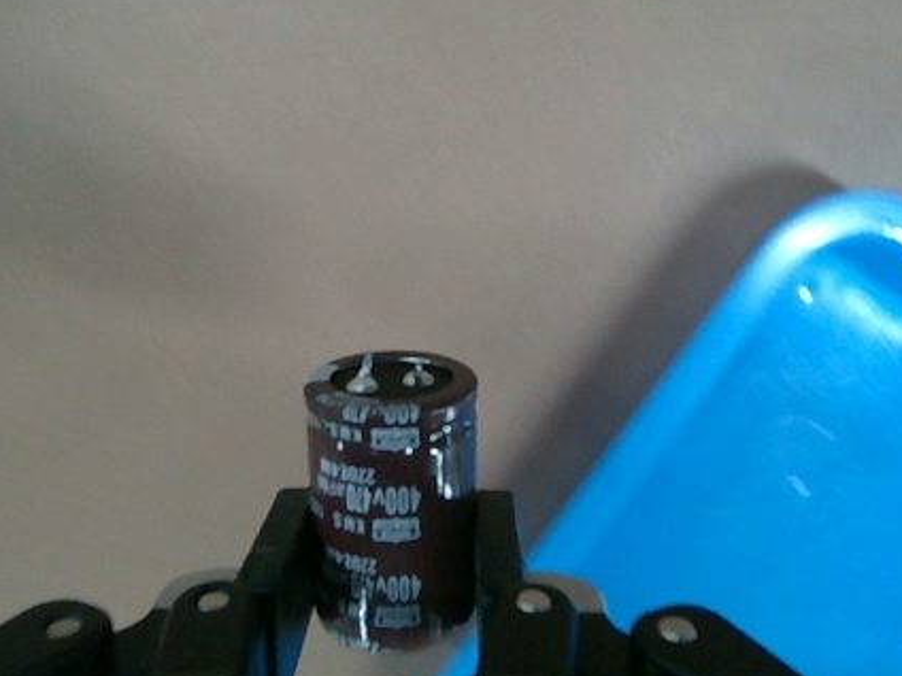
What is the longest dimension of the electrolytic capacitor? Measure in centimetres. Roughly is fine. Around 5 cm long.
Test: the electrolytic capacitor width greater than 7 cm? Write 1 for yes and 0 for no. 0
